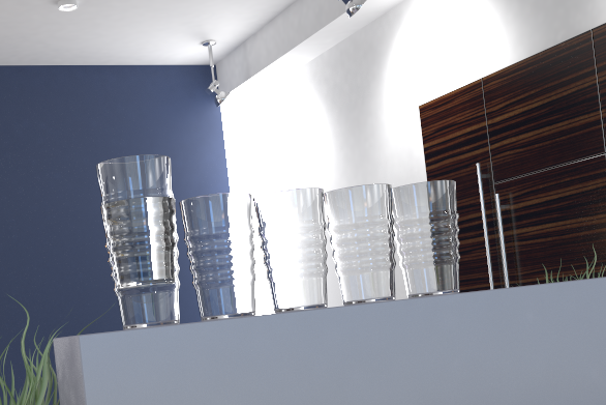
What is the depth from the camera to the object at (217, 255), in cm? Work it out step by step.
Edges: (214, 193), (228, 317)
Actual span across the line of sight ≈ 12.2 cm
Span in pixels = √((228 - 214)² + (317 - 193)²) = 125 px
Focal length ≈ 920 px
Distance from the camera = focal length × actual span / span in pixels = 920 × 12.2 / 125 = 89.8 cm
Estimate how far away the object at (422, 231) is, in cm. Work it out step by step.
Edges: (423, 182), (431, 295)
Actual span across the line of sight ≈ 12.2 cm
Span in pixels = √((431 - 423)² + (295 - 182)²) = 113 px
Distance from the camera = focal length × actual span / span in pixels = 920 × 12.2 / 113 = 99.3 cm
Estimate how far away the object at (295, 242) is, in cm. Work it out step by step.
Edges: (288, 189), (302, 309)
Actual span across the line of sight ≈ 12.3 cm
Span in pixels = √((302 - 288)² + (309 - 189)²) = 121 px
Distance from the camera = focal length × actual span / span in pixels = 920 × 12.3 / 121 = 93.5 cm
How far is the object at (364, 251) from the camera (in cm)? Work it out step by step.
Edges: (357, 185), (368, 302)
Actual span across the line of sight ≈ 12.3 cm
Span in pixels = √((368 - 357)² + (302 - 185)²) = 118 px
Distance from the camera = focal length × actual span / span in pixels = 920 × 12.3 / 118 = 95.9 cm
